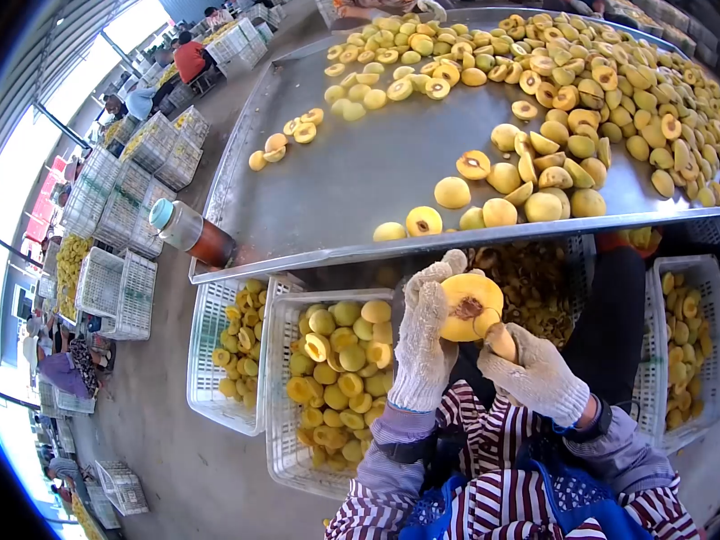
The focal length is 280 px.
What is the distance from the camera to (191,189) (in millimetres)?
1725

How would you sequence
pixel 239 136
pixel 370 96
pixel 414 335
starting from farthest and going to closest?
pixel 239 136, pixel 370 96, pixel 414 335

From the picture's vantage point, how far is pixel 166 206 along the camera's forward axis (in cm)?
47.5

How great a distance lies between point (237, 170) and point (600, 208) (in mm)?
986

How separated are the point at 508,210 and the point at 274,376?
66.9 cm

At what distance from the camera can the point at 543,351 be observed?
0.705 ft

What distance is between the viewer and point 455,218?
1.675 feet

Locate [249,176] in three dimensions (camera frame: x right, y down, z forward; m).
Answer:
(-0.349, -0.287, 0.784)

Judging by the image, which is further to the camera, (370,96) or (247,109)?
(247,109)

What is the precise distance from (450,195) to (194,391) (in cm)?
97.5

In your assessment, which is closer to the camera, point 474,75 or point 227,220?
point 474,75

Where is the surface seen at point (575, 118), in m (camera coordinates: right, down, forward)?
(0.482, -0.349, 0.417)

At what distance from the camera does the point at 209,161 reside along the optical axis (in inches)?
69.29

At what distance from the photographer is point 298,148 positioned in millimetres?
744

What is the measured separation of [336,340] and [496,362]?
48.7cm

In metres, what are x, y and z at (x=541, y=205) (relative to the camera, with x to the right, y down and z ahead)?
(0.303, -0.109, 0.385)

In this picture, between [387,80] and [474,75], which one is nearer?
[474,75]

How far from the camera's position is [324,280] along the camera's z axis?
35.87 inches

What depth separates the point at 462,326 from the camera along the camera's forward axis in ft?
0.87

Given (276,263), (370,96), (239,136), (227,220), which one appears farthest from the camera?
(239,136)

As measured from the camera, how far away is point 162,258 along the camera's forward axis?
1574 millimetres

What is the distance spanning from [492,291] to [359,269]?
79.2cm

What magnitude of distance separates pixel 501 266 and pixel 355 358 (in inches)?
18.25
